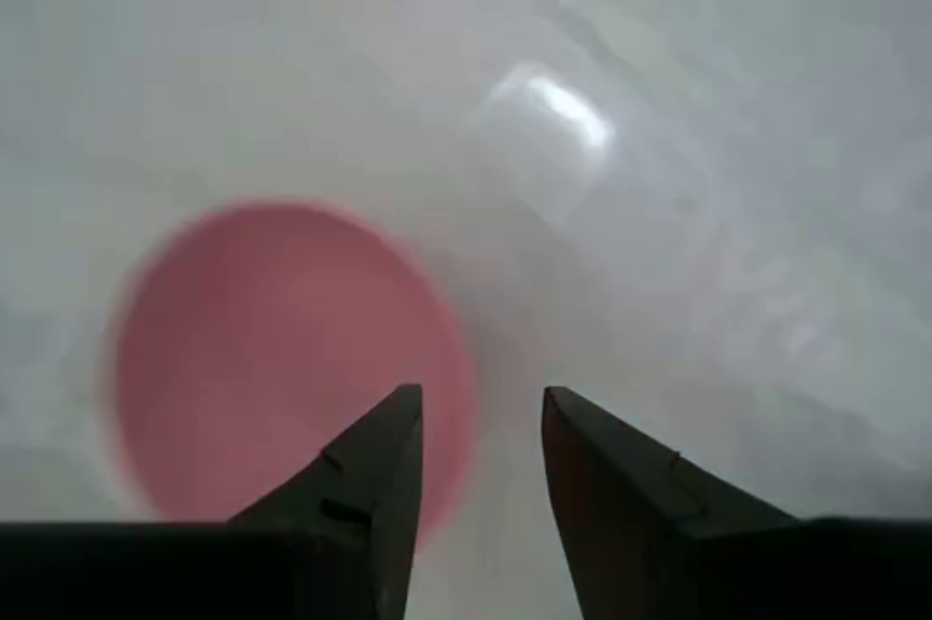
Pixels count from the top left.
Measured left/right from the fingertips, the pink bowl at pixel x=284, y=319 sits 80 mm left.
Moving straight along its axis, the tool tip reaches the level of the pink bowl after 154 mm.
